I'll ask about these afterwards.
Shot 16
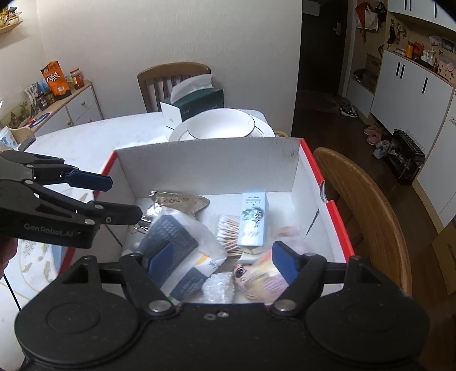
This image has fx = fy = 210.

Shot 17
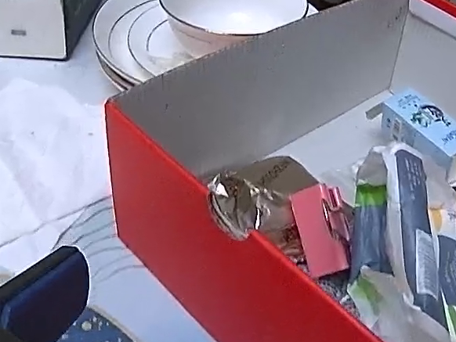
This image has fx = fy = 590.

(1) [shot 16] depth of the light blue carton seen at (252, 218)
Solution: around 0.250 m
